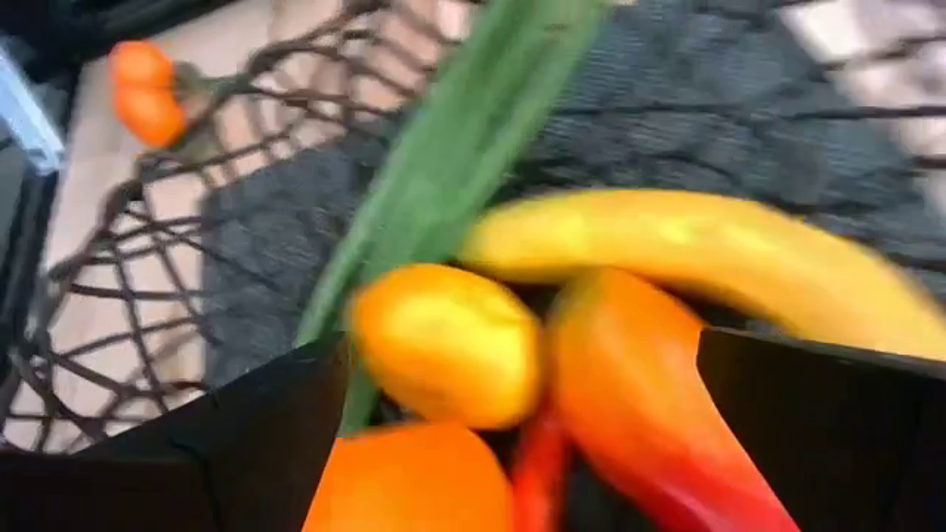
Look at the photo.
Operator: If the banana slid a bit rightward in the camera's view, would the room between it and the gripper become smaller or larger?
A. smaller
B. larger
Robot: B
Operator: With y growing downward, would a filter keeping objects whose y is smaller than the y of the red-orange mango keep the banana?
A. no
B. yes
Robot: B
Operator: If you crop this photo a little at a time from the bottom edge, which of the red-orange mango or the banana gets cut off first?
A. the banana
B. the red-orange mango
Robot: B
